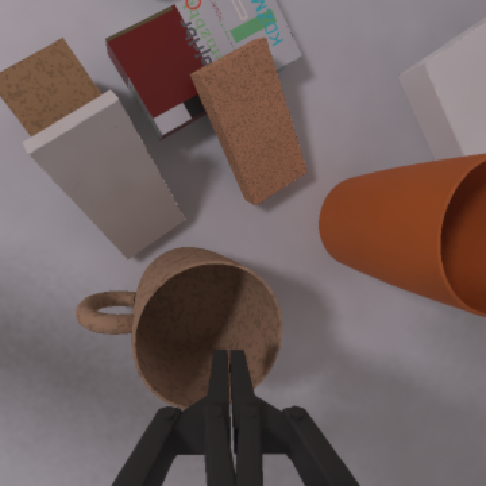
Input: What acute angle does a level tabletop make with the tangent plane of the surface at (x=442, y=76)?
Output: 0°
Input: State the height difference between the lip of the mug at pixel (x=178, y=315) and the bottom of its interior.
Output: 7 centimeters
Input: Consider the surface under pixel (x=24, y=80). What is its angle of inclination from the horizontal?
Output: 0°
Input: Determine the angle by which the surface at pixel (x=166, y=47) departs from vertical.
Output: 90°
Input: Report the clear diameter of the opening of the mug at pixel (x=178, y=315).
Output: 8 centimeters
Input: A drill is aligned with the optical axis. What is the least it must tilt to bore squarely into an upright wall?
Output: 70°
